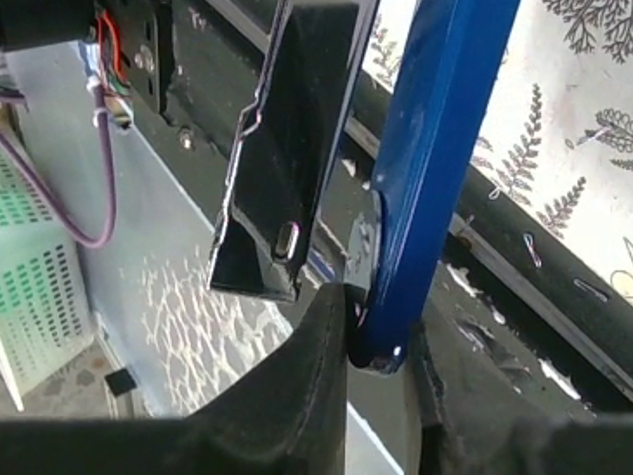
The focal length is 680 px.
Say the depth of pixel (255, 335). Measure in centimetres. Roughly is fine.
Pixel (255, 335) sits about 41 cm away.

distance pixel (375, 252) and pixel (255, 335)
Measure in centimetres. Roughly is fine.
Just about 29 cm.

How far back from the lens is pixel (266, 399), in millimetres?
It's 85 mm away.

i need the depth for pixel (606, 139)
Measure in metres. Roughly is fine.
About 0.17 m from the camera.

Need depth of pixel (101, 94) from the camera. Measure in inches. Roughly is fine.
Depth: 20 in.

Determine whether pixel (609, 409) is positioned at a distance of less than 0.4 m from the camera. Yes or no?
yes

